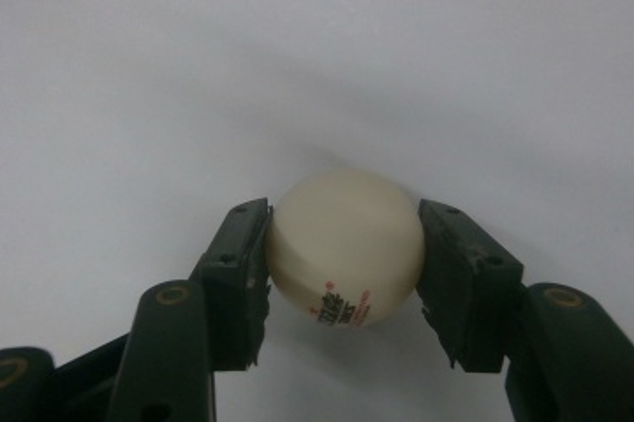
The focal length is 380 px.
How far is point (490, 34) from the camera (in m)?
0.153
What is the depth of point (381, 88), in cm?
14.6
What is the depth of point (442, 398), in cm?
11.9
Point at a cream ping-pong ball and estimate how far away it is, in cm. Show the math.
Location: (344, 236)
Edges: (345, 169), (345, 326)
Apparent size = 326 - 169 = 157 px
Physical size ≈ 3.8 cm
Depth = focal length * physical size / apparent size = 380 * 3.8 / 157 = 9.2 cm
